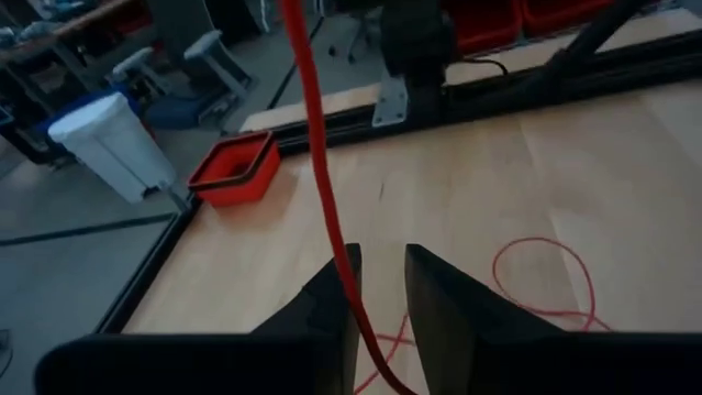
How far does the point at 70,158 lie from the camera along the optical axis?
11.161 feet

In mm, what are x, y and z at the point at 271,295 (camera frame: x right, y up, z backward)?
(-84, -104, -376)

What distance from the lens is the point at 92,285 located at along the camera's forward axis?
189.1 centimetres

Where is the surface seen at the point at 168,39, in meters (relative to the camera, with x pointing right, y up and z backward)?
(-0.997, 0.865, -1.938)

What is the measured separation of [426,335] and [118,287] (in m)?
2.140

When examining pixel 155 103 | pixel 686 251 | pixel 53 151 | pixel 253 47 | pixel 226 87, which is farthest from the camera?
pixel 253 47

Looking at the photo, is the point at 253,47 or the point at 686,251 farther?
the point at 253,47

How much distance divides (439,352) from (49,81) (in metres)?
4.185

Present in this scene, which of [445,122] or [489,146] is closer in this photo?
[489,146]

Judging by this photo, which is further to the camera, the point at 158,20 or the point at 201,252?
the point at 158,20

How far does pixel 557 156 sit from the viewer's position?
14.89 inches

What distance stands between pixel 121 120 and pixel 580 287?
2.460 meters

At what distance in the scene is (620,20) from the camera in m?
0.367

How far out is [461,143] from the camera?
1.479 ft

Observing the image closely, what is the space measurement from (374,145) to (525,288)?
292 millimetres

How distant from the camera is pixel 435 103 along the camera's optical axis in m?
0.472

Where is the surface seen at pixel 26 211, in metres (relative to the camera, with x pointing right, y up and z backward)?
(-2.721, -0.121, -2.966)

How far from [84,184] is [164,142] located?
771mm

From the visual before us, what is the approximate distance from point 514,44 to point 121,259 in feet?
7.589

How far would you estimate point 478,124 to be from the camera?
1.528 ft

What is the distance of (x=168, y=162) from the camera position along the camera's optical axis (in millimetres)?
2467

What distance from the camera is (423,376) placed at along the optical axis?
0.870 ft

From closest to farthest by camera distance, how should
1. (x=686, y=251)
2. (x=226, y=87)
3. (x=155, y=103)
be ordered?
(x=686, y=251) < (x=226, y=87) < (x=155, y=103)
